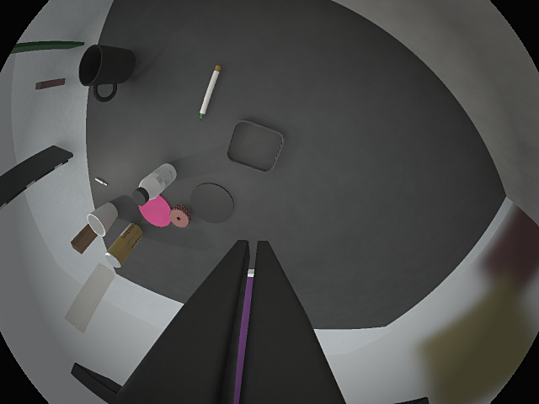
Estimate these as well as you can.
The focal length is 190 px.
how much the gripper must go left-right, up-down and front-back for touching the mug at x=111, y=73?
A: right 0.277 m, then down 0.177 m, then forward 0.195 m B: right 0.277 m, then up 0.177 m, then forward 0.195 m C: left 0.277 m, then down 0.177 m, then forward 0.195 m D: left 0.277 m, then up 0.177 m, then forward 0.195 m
D
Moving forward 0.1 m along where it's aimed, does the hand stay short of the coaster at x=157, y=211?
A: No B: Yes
B
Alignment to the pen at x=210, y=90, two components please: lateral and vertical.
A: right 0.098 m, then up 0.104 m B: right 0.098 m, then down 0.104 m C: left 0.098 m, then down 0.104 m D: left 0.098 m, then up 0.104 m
D
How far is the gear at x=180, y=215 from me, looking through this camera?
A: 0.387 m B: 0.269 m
A
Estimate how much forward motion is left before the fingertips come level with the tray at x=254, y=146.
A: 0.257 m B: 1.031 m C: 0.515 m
A
